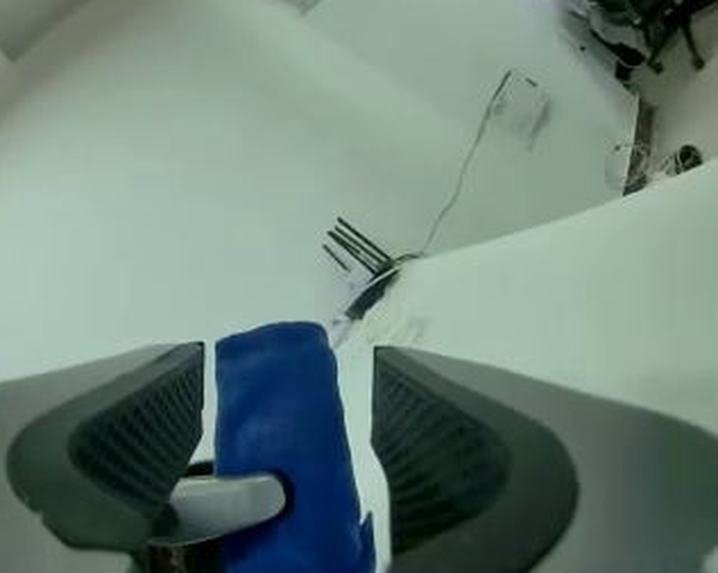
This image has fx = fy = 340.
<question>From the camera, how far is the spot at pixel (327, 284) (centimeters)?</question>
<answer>116.8 centimetres</answer>
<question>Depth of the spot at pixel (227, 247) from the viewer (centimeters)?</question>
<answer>109.5 centimetres</answer>
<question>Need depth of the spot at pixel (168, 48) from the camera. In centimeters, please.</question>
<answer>105.6 centimetres</answer>
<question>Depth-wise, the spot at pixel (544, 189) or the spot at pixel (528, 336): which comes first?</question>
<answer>the spot at pixel (528, 336)</answer>
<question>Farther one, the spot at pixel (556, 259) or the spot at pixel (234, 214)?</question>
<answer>the spot at pixel (234, 214)</answer>
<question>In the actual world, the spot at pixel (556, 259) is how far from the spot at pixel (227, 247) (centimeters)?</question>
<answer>97.7 centimetres</answer>
